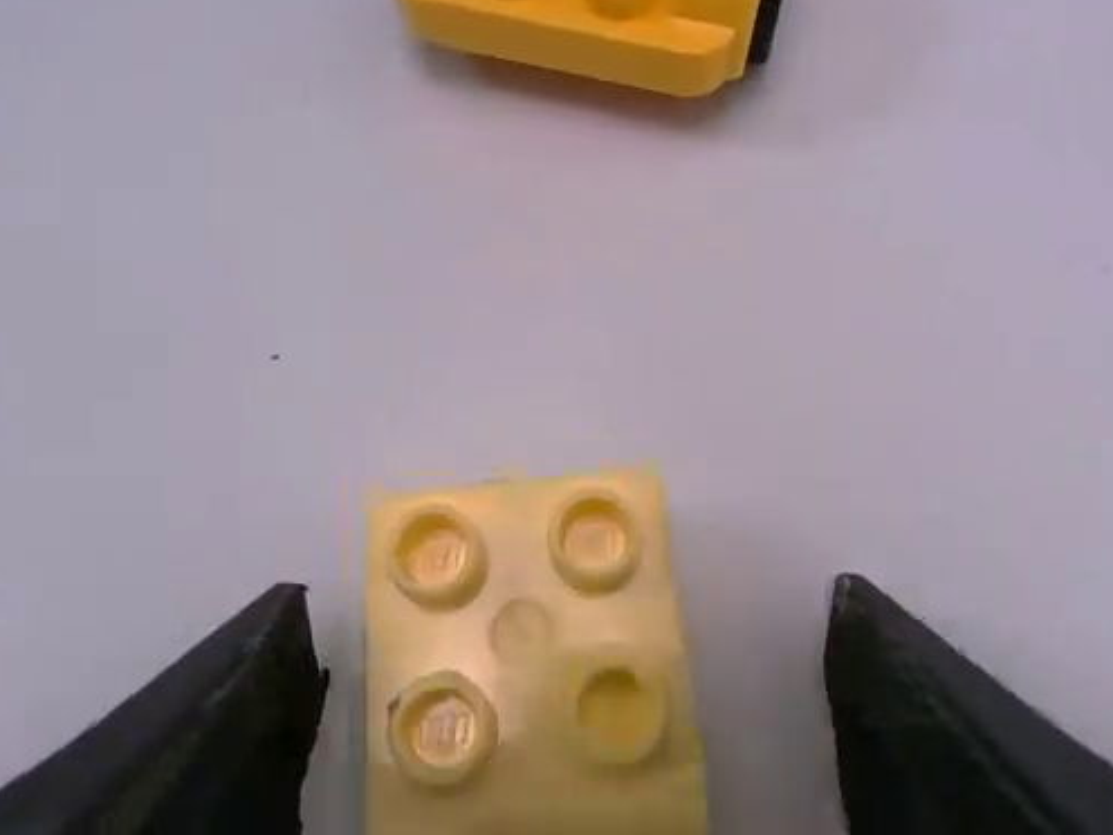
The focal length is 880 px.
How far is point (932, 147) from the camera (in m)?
0.136
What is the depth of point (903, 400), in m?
0.118
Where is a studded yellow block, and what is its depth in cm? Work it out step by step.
Pixel: (530, 694)
Endpoints: (369, 654), (685, 654)
Span in pixels = 685 - 369 = 316 px
Physical span: about 3.1 cm
Distance from the camera = focal length * physical span / span in pixels = 880 * 3.1 / 316 = 8.6 cm
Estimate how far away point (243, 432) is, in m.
0.118
